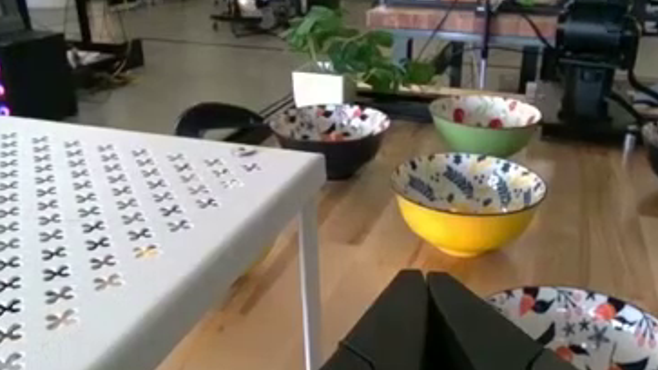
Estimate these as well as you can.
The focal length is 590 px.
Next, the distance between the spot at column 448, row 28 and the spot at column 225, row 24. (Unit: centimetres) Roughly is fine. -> roughly 388 centimetres
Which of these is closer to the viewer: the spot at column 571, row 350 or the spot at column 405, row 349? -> It looks like the spot at column 405, row 349 is nearer.
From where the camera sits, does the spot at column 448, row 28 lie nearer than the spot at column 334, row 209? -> nope
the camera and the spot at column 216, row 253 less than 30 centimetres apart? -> yep
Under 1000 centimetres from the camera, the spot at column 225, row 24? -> yep
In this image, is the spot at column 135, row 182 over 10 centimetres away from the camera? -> yep
